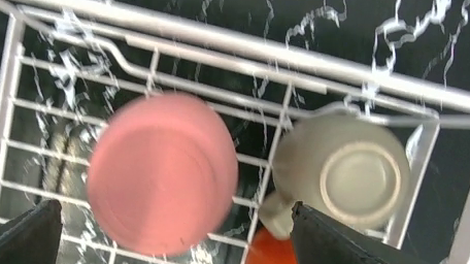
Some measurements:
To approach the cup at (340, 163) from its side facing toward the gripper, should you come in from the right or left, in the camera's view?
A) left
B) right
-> A)
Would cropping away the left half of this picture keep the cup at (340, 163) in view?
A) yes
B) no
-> A)
